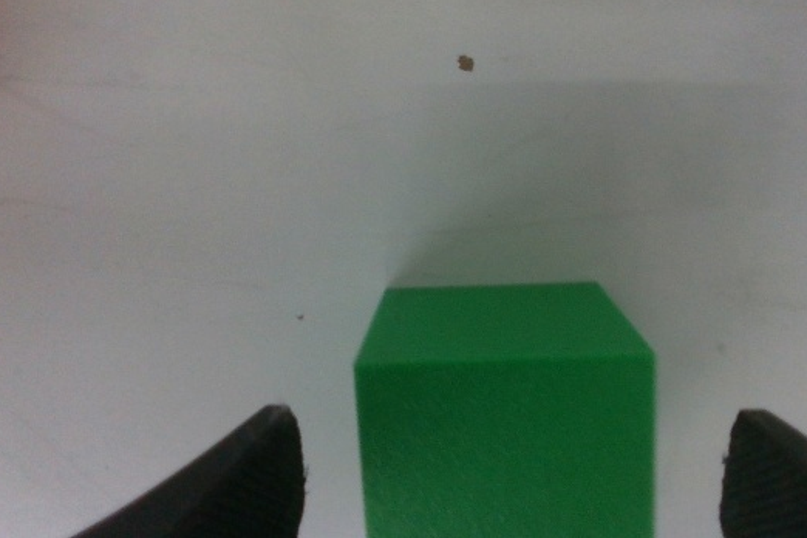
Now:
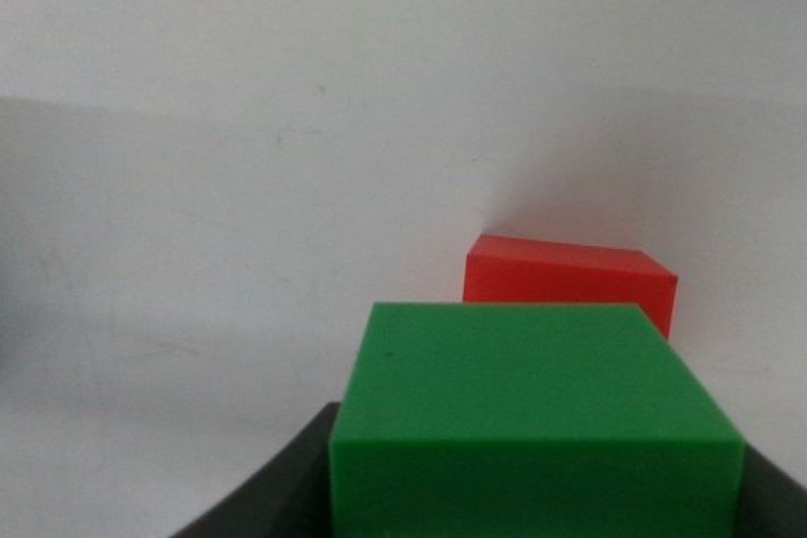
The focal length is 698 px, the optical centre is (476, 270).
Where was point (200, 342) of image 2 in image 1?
out of view
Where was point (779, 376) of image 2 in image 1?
[172, 65]
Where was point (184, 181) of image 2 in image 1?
out of view
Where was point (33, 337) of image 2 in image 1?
out of view
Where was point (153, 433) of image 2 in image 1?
out of view
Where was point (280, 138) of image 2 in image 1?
out of view
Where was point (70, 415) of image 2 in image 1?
out of view
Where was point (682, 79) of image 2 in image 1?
out of view
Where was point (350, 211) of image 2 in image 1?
out of view
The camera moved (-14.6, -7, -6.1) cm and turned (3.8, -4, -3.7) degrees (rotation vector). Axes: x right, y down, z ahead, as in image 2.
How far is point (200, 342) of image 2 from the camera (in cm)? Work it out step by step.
Match in image 1: out of view, so can't triangulate
Depth ≈ 22.6 cm
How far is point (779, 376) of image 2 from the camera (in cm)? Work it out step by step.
Match in image 1: (172, 65)
Lens distortion: small
With the camera's turn undone = (172, 65) rotated by (-3.8, 4, 3.7) degrees = (245, 102)
Disparity in x = 245 - 779 = -534 px
Pixels from centre = 245 - 476 = -231 px
Depth = (focal length * move right - pixels from centre * move ahead) / disparity = (698 * (-14.6) - (-231) * (-6.1)) / (-534) = (-10190.8 - 1409.1) / (-534) = -11599.9 / (-534) = 21.7 cm
